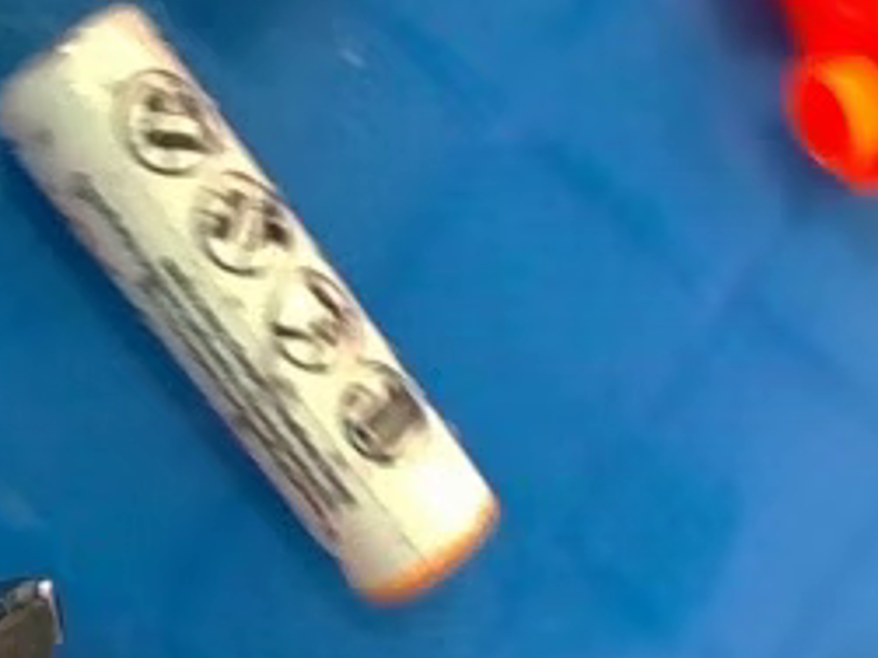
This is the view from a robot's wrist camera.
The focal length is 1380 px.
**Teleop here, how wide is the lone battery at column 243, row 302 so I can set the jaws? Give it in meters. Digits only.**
0.015

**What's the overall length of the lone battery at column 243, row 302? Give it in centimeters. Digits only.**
5.6

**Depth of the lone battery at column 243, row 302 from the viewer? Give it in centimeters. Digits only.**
11.5

